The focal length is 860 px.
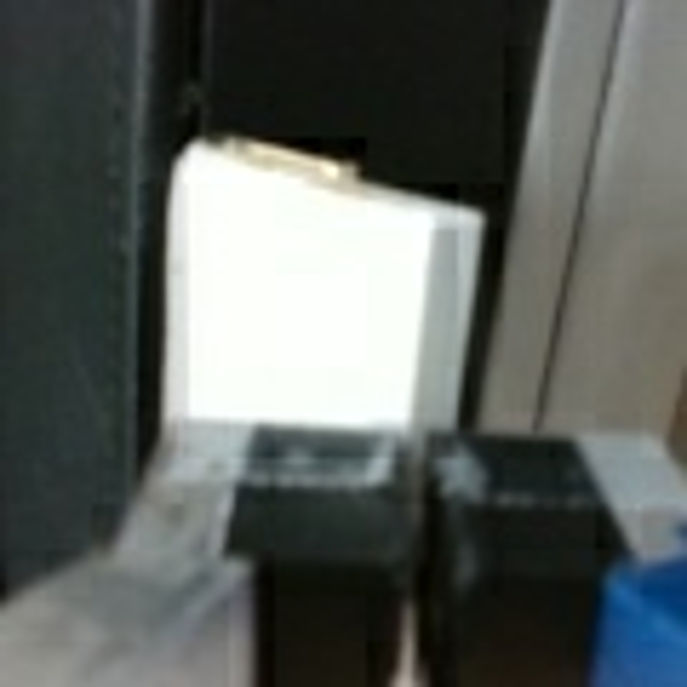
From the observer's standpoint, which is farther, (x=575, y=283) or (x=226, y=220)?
(x=575, y=283)

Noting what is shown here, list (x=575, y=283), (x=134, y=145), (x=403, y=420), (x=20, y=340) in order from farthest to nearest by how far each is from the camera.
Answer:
(x=20, y=340), (x=575, y=283), (x=134, y=145), (x=403, y=420)

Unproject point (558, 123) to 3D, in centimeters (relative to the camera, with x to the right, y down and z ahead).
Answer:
(2.2, -2.9, 10.3)

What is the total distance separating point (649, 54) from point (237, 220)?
61 mm

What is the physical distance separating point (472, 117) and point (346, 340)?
46 mm

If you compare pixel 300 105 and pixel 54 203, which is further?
pixel 54 203

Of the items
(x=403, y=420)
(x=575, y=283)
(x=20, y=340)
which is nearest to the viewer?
(x=403, y=420)

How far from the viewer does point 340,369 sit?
6.4 cm

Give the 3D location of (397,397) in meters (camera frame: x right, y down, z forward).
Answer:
(0.002, 0.002, 0.060)

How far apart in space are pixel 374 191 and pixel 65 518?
0.288ft

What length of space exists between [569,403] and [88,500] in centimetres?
6.5

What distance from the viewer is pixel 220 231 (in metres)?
0.07

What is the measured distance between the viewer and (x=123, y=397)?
0.10 meters

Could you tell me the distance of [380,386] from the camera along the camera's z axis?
6.1 centimetres

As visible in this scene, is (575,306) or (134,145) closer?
(134,145)

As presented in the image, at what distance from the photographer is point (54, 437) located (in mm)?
132

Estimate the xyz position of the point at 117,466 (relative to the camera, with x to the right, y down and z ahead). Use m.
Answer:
(-0.029, 0.011, 0.100)

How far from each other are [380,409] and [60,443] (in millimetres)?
81

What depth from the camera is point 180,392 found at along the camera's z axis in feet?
0.28

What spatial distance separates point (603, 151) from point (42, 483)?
0.333 feet

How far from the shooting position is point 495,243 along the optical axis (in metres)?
0.11

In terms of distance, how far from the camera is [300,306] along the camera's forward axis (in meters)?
0.07

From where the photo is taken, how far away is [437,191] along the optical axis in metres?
0.10
